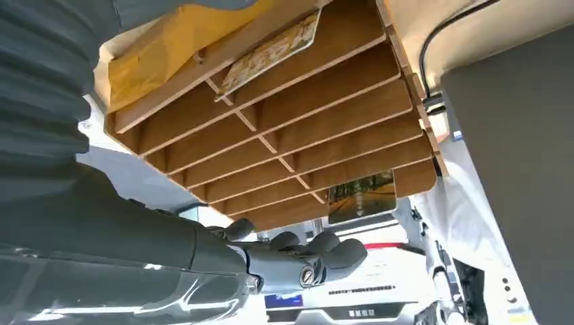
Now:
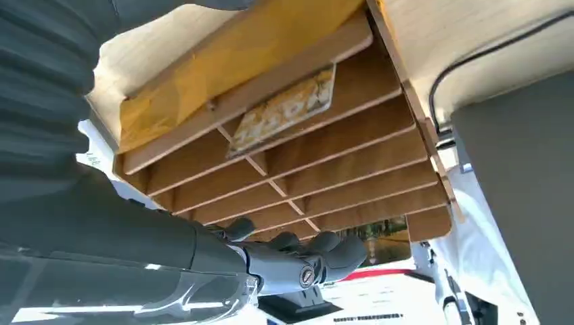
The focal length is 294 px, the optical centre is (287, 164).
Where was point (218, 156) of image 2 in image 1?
[208, 111]
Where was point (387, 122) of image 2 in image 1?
[373, 72]
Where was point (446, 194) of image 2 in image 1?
[431, 147]
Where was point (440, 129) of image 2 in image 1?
[431, 94]
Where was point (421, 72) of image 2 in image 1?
[412, 30]
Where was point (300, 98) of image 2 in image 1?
[286, 41]
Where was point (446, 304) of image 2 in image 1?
[435, 273]
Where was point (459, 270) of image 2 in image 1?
[447, 237]
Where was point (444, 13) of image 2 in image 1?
out of view
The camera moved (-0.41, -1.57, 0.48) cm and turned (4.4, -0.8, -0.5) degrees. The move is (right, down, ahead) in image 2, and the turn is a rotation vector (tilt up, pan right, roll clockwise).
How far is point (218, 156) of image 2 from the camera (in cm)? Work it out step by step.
In image 1: (208, 111)
Lens distortion: small
Corrected for the turn = (208, 111) rotated by (-4.4, 0.8, 0.5) degrees = (214, 134)
Parallax in y = 134 − 156 = -22 px
Pixels from centre = 134 − 164 = -30 px
Depth = (focal length × move down − pixels from centre × move ahead) / parallax = (294 × (-1.57) − (-30) × 0.48) / (-22) = (-461.58 − (-14.4)) / (-22) = -447.18 / (-22) = 20.3 cm
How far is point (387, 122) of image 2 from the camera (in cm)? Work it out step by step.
In image 1: (373, 72)
Lens distortion: small
Corrected for the turn = (373, 72) rotated by (-4.4, 0.8, 0.5) degrees = (376, 97)
Parallax in y = 97 − 122 = -25 px
Pixels from centre = 97 − 164 = -67 px
Depth = (focal length × move down − pixels from centre × move ahead) / parallax = (294 × (-1.57) − (-67) × 0.48) / (-25) = (-461.58 − (-32.16)) / (-25) = -429.42 / (-25) = 17.2 cm
